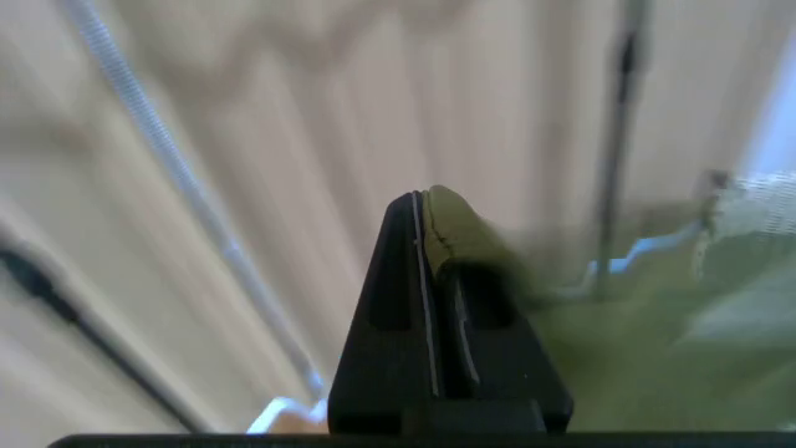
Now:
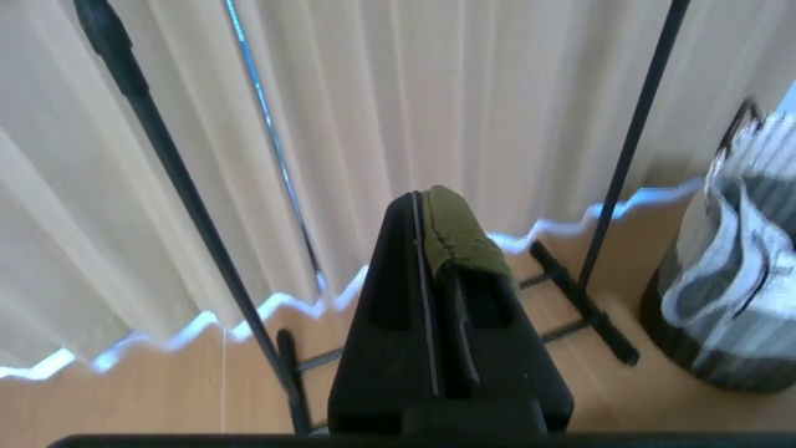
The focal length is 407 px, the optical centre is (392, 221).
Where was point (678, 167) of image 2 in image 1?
[671, 214]
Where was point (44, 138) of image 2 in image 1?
[19, 314]
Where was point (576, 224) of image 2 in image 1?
[578, 287]
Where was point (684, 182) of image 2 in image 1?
[682, 226]
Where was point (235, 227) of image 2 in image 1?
[225, 350]
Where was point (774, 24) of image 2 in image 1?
[736, 72]
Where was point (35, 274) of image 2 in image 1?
[29, 429]
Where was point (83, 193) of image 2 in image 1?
[66, 352]
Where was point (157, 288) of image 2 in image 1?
[155, 420]
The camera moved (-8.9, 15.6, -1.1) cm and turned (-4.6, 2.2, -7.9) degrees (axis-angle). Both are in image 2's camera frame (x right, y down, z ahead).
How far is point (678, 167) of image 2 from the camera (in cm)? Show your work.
Same point in image 1: (671, 214)
Lens distortion: small
Without the rotation = (671, 214) rotated by (4.6, -2.2, 7.9) degrees = (649, 218)
Shift in y = 218 − 167 = 51 px
Pixels from centre = 218 − 221 = -3 px
Depth = (focal length × move down − pixels from centre × move ahead) / shift = (407 × 15.6 − (-3) × (-1.1)) / 51 = (6349.2 − 3.3) / 51 = 6345.9 / 51 = 124.4 cm
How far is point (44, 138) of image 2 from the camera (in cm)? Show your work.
Same point in image 1: (19, 314)
Lens distortion: small
Without the rotation = (19, 314) rotated by (4.6, -2.2, 7.9) degrees = (-14, 229)
Shift in y = 229 − 138 = 91 px
Pixels from centre = 229 − 221 = 8 px
Depth = (focal length × move down − pixels from centre × move ahead) / shift = (407 × 15.6 − 8 × (-1.1)) / 91 = (6349.2 − (-8.8)) / 91 = 6358 / 91 = 69.9 cm
